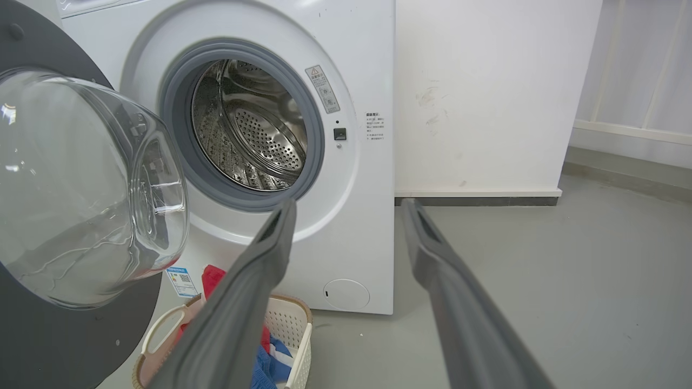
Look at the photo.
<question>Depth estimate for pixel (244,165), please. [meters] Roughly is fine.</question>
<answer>0.88 m</answer>
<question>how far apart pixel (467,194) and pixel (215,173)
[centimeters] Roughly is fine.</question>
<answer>95 cm</answer>
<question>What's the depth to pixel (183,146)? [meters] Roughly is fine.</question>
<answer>0.57 m</answer>
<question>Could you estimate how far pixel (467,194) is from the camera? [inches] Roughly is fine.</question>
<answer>44 in</answer>
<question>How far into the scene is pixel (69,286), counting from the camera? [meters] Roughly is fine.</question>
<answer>0.28 m</answer>
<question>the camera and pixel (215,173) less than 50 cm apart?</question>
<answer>Nope</answer>
